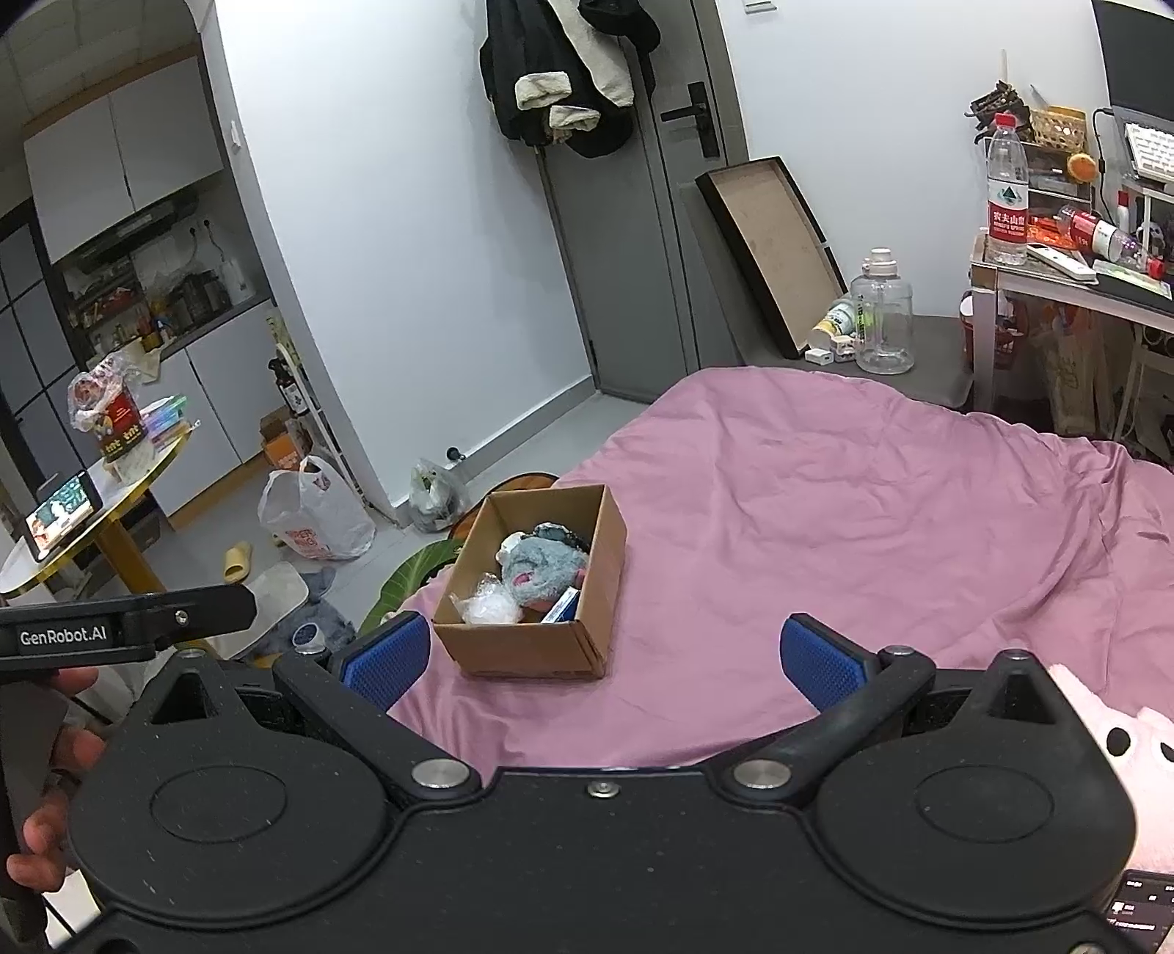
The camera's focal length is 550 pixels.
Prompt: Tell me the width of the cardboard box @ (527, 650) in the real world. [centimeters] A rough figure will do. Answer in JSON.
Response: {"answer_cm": 18}

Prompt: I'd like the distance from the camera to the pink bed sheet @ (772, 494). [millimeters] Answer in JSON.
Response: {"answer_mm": 661}

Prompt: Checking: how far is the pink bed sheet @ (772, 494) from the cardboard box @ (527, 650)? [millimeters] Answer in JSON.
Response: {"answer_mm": 356}

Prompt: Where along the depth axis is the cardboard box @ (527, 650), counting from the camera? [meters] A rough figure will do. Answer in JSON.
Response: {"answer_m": 0.49}

